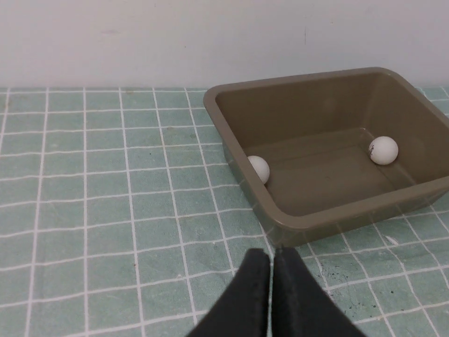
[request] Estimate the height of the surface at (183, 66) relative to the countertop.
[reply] approx. 1.4 in
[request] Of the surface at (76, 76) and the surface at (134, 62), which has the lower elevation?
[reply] the surface at (76, 76)
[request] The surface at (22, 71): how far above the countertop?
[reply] approx. 1.0 in
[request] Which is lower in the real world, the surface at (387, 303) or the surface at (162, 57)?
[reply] the surface at (387, 303)
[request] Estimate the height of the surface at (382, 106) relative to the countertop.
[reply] approx. 2.1 in
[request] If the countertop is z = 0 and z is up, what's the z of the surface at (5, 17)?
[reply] approx. 4.1 in
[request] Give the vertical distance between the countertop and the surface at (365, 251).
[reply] approx. 0.0 in
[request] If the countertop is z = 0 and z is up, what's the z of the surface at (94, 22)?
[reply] approx. 4.0 in
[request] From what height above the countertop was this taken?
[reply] approx. 15.2 in
